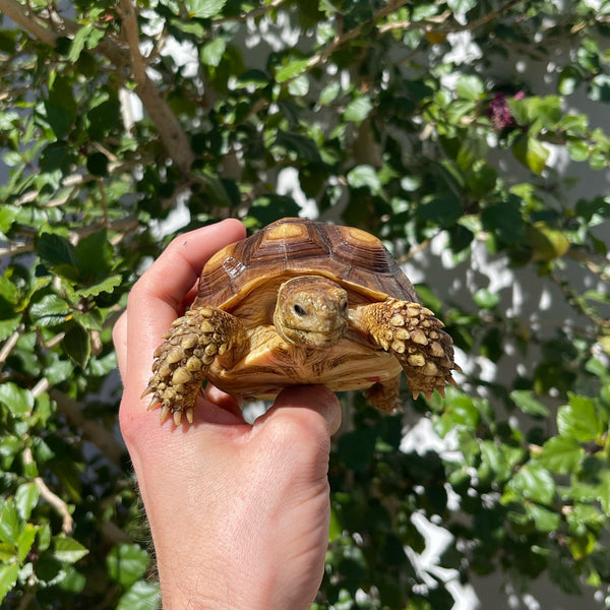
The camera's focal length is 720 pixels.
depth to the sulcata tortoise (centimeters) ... 24.6
